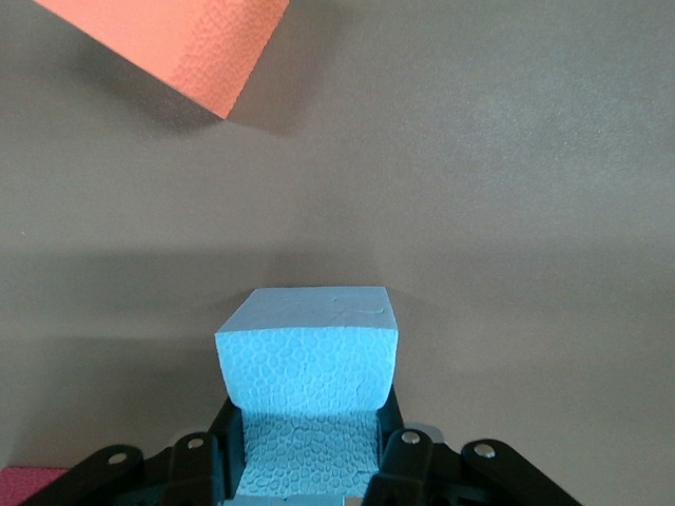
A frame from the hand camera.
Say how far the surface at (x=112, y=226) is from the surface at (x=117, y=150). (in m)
0.036m
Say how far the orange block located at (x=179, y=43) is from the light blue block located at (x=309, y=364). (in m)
0.106m
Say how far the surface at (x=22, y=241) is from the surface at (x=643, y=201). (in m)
0.292m
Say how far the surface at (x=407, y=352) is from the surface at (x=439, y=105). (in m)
0.114m
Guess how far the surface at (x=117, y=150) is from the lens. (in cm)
18.8cm
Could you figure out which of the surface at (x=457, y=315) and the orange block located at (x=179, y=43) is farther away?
the surface at (x=457, y=315)
